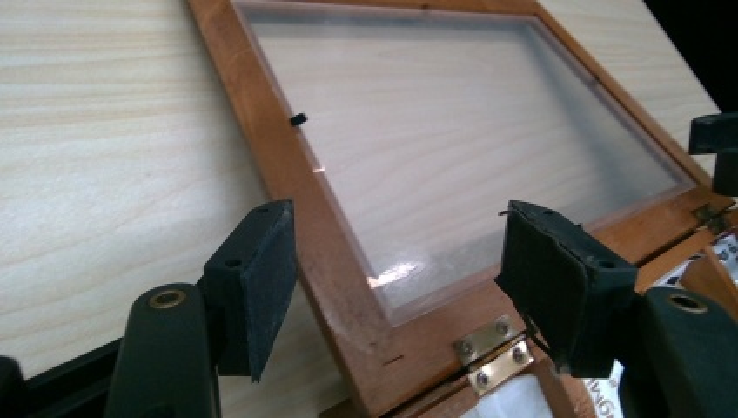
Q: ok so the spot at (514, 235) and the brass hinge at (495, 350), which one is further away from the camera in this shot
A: The brass hinge at (495, 350).
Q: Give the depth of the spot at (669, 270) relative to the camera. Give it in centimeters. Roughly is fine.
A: Around 16 cm.
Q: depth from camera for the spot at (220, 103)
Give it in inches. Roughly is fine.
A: It's roughly 6 in from the lens.
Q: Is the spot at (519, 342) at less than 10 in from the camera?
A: Yes
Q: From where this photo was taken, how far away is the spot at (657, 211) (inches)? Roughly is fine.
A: Roughly 7 in from the viewpoint.
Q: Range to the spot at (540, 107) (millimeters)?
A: 266 mm or so.
